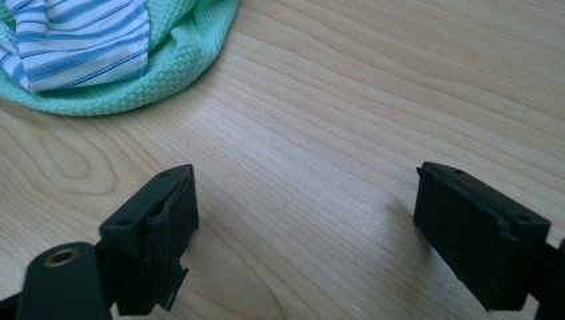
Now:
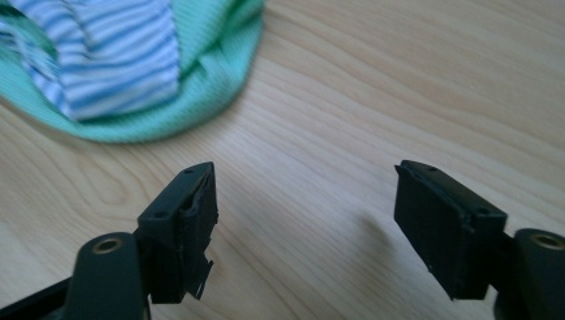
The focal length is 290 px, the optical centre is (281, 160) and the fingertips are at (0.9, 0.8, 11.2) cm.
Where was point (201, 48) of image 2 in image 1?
[173, 19]
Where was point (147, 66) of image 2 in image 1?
[114, 37]
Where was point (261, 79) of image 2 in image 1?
[236, 52]
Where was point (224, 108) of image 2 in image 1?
[196, 81]
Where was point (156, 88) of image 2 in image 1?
[125, 61]
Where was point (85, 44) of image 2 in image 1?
[47, 14]
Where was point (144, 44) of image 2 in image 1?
[112, 16]
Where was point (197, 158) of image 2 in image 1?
[169, 131]
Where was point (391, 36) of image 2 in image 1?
[371, 9]
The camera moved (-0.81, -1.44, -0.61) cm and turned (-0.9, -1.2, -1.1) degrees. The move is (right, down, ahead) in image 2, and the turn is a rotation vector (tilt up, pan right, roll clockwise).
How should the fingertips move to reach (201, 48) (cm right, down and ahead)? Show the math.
Same point in image 1: (173, 19)
Lens distortion: small
Without the rotation = (173, 19) rotated by (0.9, 1.2, 1.1) degrees = (182, 12)
Shift in y = 12 - 48 = -36 px
Pixels from centre = 12 - 160 = -148 px
Depth = (focal length · move down - pixels from centre · move ahead) / shift = (290 · (-1.44) - (-148) · (-0.61)) / (-36) = (-417.6 - 90.28) / (-36) = -507.88 / (-36) = 14.1 cm
Right of the camera = (x - centre x) · depth / focal length = (201 - 281) · 14.1 / 290 = -3.9 cm
Down from the camera = (y - centre y) · depth / focal length = (48 - 160) · 14.1 / 290 = -5.4 cm
Offset = (right, down, depth) - fingertips = (-3.9, -5.4, 14.1) - (0.9, 0.8, 11.2) = (-4.8, -6.2, 2.9) cm
Would closing now pinch that exact spot? no
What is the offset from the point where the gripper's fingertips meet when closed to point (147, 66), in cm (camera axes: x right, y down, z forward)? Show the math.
Same point in image 1: (114, 37)
Lens distortion: small
Without the rotation = (114, 37) rotated by (0.9, 1.2, 1.1) degrees = (123, 30)
Shift in y = 30 - 66 = -36 px
Pixels from centre = 30 - 160 = -130 px
Depth = (focal length · move down - pixels from centre · move ahead) / shift = (290 · (-1.44) - (-130) · (-0.61)) / (-36) = (-417.6 - 79.3) / (-36) = -496.9 / (-36) = 13.8 cm
Right of the camera = (x - centre x) · depth / focal length = (147 - 281) · 13.8 / 290 = -6.4 cm
Down from the camera = (y - centre y) · depth / focal length = (66 - 160) · 13.8 / 290 = -4.5 cm
Offset = (right, down, depth) - fingertips = (-6.4, -4.5, 13.8) - (0.9, 0.8, 11.2) = (-7.3, -5.3, 2.6) cm
Would closing now pinch that exact spot? no
